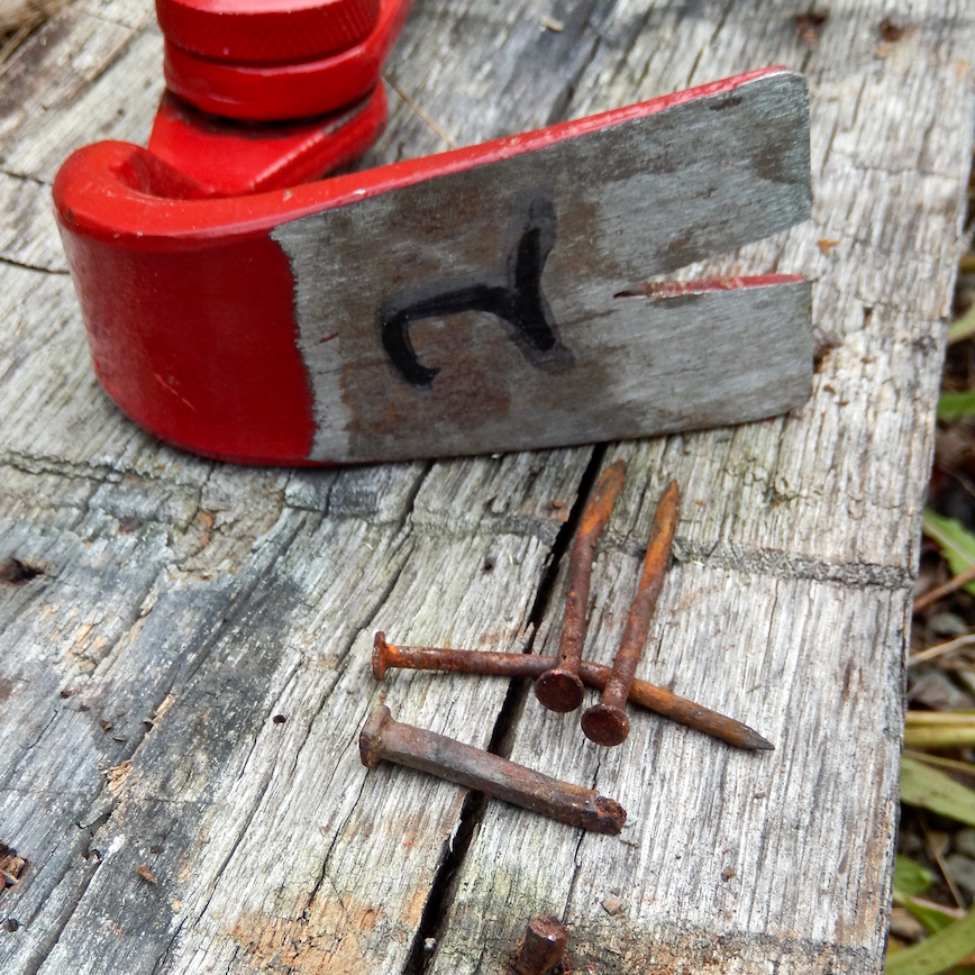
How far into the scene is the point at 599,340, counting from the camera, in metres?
0.375 metres

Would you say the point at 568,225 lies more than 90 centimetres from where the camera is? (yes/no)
no

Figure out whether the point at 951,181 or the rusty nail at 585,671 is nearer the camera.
the rusty nail at 585,671

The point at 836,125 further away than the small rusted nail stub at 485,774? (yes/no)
yes

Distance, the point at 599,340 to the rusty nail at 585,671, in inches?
2.7 inches

